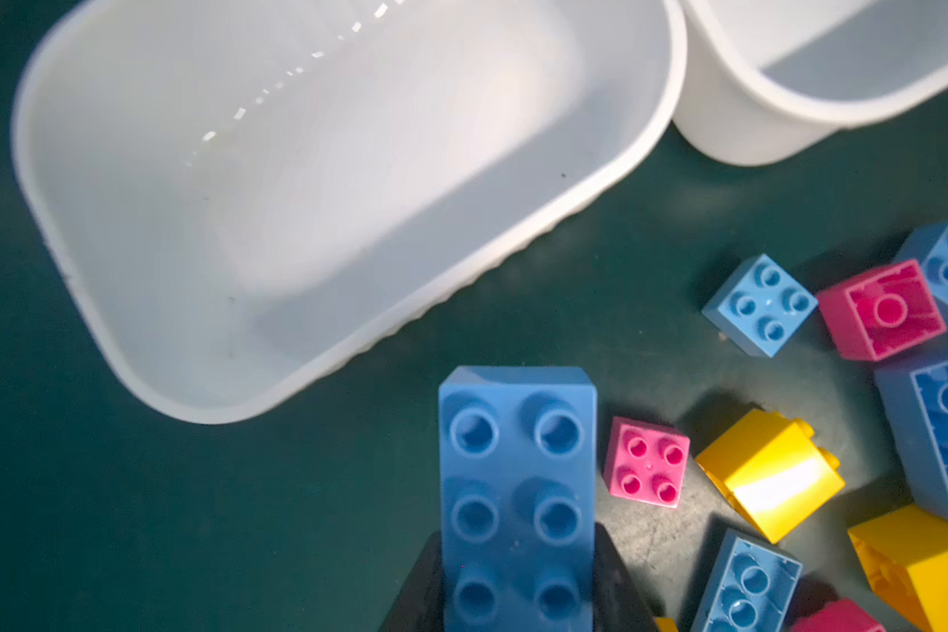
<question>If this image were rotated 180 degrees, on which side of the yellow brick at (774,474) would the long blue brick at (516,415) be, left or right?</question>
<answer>right</answer>
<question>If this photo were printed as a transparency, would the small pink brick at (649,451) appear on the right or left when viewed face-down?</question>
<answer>left</answer>
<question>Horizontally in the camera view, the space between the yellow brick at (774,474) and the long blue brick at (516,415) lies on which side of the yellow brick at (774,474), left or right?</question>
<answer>left</answer>
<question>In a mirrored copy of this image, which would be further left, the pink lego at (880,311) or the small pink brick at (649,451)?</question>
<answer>the pink lego</answer>
